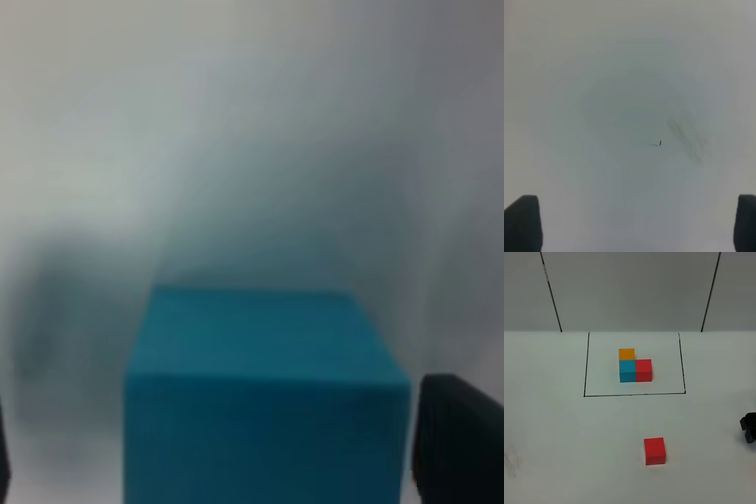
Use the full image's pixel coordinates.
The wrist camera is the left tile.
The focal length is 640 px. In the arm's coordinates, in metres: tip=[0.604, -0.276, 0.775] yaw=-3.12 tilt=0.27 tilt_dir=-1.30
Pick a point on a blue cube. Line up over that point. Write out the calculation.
Blue cube: at (266, 398)
Going straight down, the gripper lands at: (196, 412)
Gap right in the picture ~ 0.011 m
Gap up in the picture ~ 0.010 m
Picture right, in the arm's axes = (cos(yaw), sin(yaw)) = (cos(-3.12), sin(-3.12)) = (-1.000, -0.022)
Picture up, in the arm's axes = (-sin(yaw), cos(yaw)) = (0.022, -1.000)
Move = gap right * picture right + gap up * picture up = 0.011 * (-1.000, -0.022) + 0.010 * (0.022, -1.000) = (-0.011, -0.010) m
Goal = tip + move = (0.604, -0.276) + (-0.011, -0.010) = (0.593, -0.286) m
Distance to move = sqrt((-0.011)**2 + (-0.010)**2) = 0.015 m
Already lined up (within 0.02 m)? 0.015 < 0.02, so yes
